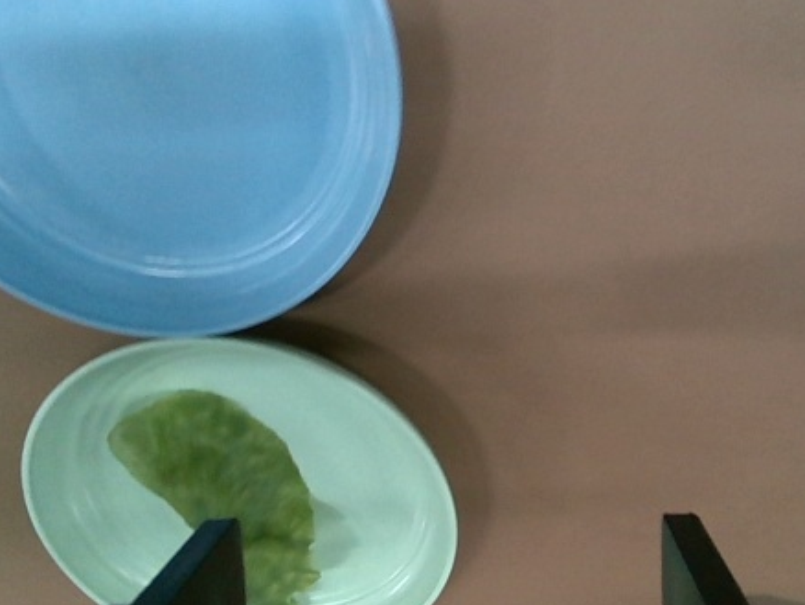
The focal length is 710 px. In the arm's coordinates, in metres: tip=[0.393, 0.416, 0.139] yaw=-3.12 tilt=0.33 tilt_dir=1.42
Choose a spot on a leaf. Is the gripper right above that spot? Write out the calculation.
Leaf: at (221, 490)
Spot straight below the gripper: (492, 265)
Gap right in the picture: about -0.123 m
Gap up in the picture: about -0.104 m
Picture right, in the arm's axes = (cos(yaw), sin(yaw)) = (cos(-3.12), sin(-3.12)) = (-1.000, -0.022)
Picture up, in the arm's axes = (-sin(yaw), cos(yaw)) = (0.022, -1.000)
Move = gap right * picture right + gap up * picture up = -0.123 * (-1.000, -0.022) + (-0.104) * (0.022, -1.000) = (0.121, 0.107) m
New position = tip + move = (0.393, 0.416) + (0.121, 0.107) = (0.514, 0.523) m
Length of the move = sqrt(0.121^2 + 0.107^2) = 0.162 m
Lined up (within 0.02 m)? 0.162 >= 0.02, so no
